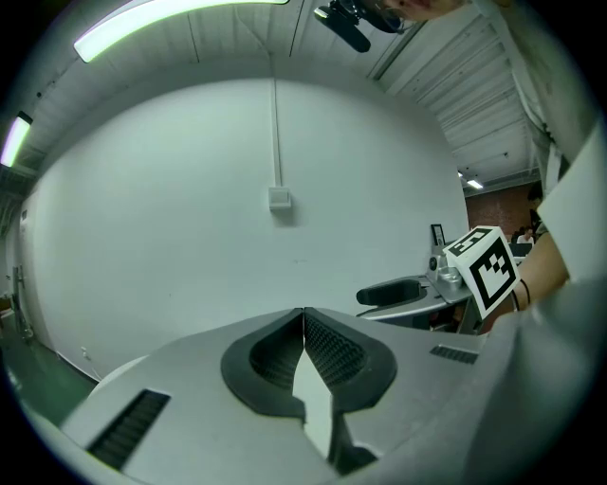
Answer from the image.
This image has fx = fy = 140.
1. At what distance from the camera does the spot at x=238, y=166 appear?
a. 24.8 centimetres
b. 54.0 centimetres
b.
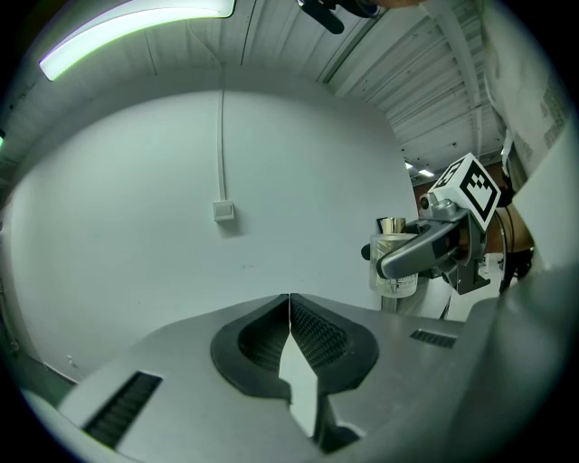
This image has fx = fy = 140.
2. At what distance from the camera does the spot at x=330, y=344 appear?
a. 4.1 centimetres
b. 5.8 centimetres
b.
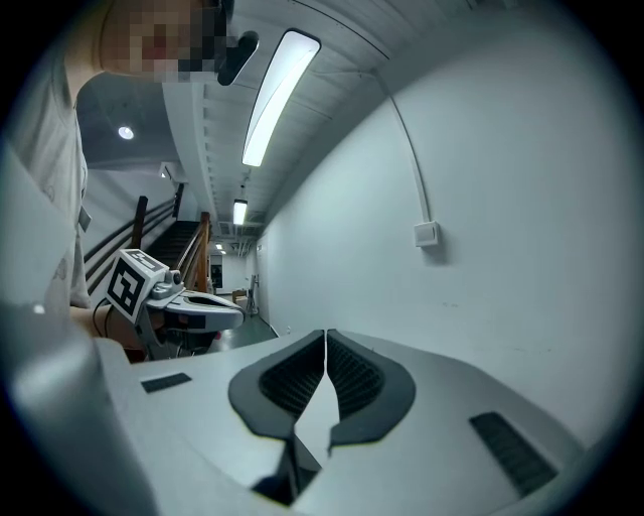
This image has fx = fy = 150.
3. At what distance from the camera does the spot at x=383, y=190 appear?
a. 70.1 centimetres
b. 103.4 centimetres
a.
